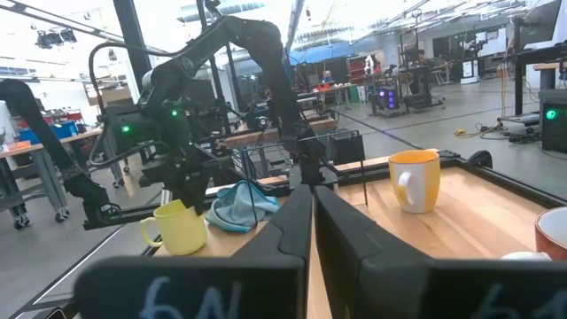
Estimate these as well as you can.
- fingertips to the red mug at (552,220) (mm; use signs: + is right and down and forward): [+227, +83, +123]
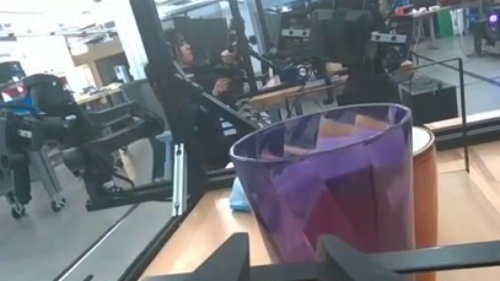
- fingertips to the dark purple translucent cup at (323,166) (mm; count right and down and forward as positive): [+27, -5, +82]
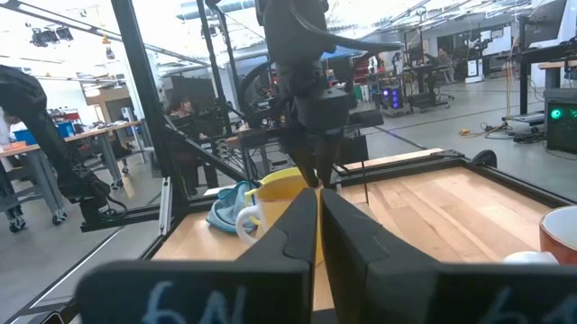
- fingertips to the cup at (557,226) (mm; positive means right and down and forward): [+218, +82, +117]
